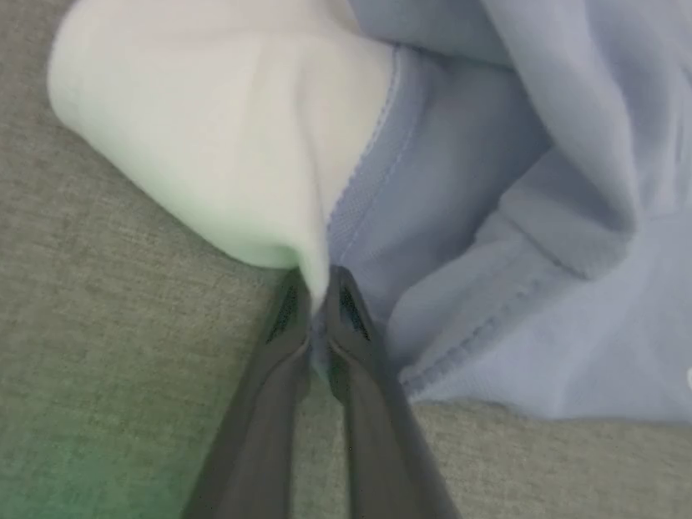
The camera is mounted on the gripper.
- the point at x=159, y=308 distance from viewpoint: 8 cm
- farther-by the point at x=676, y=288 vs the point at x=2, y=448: 6 cm
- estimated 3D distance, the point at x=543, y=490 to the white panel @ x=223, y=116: 12 cm
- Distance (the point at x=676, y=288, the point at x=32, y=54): 19 cm
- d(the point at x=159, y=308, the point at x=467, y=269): 7 cm
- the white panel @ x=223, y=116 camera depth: 9 cm
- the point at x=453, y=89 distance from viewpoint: 12 cm
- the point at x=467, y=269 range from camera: 10 cm
